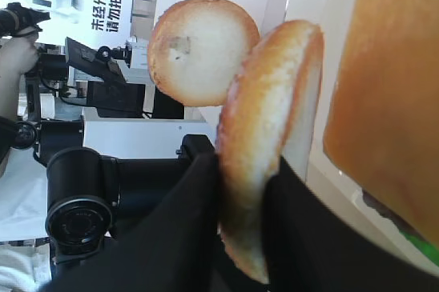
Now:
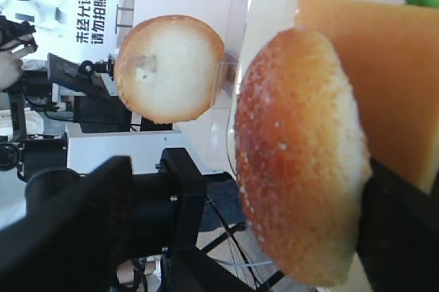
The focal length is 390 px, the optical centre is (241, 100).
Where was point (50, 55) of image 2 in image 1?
[68, 39]
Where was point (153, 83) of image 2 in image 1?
[185, 65]
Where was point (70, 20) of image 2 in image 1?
[87, 7]
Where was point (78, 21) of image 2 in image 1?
[94, 8]
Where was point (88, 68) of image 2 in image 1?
[105, 54]
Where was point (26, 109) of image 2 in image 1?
[41, 91]
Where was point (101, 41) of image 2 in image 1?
[116, 29]
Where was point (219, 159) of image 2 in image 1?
hidden
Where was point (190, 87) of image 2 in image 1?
[221, 71]
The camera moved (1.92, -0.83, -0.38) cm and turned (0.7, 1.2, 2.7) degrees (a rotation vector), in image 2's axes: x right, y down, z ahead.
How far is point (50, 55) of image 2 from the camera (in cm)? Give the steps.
Same point in image 1: (68, 39)
Lens distortion: small
Without the rotation = (68, 39) rotated by (-0.7, -1.2, -2.7) degrees = (56, 52)
Shift in x = 56 − 50 = 6 px, too small to triangulate
Estimated depth ≈ 120.1 cm
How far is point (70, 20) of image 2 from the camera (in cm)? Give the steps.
Same point in image 1: (87, 7)
Lens distortion: small
Without the rotation = (87, 7) rotated by (-0.7, -1.2, -2.7) degrees = (74, 19)
Shift in x = 74 − 70 = 4 px, too small to triangulate
Estimated depth ≈ 254.8 cm
